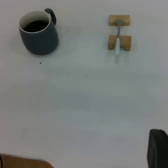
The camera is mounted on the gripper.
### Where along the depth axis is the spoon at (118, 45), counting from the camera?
56.6 centimeters

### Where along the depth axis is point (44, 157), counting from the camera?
45.6 centimeters

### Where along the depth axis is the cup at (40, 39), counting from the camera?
54.7 centimeters

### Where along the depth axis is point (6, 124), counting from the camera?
49.8 centimeters

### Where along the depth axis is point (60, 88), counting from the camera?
53.9 centimeters

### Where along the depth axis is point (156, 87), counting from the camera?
52.8 centimeters

